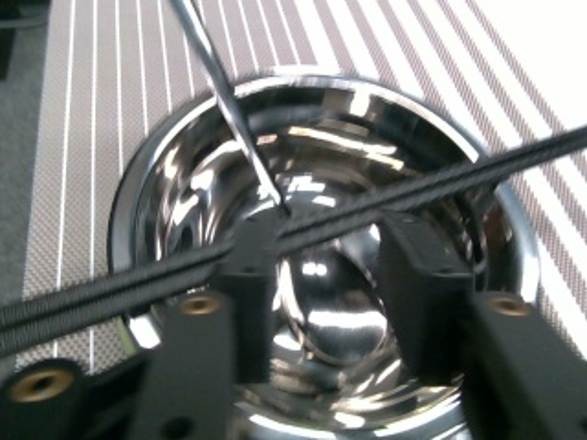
Please tell me whether pixel (417,197) or the thin silver stick at (221,87) is farther from the camera.
=> My answer is the thin silver stick at (221,87).
Is the separation between pixel (481,22) and the camera under 0.1 m? (Y/N)
=> N
Give me the depth of pixel (554,167). Report lengths in m.
=> The depth is 0.219 m.
Can you tell how much farther the camera is from pixel (263,21) than from pixel (408,94) (m)?
=> Something like 0.095 m.
From this vantage point, how far off is pixel (17,418) (m)?
=> 0.050 m, roughly.
Work out how far pixel (213,303) is from the camera's viewpoint. Report lengths in m.
=> Roughly 0.072 m.
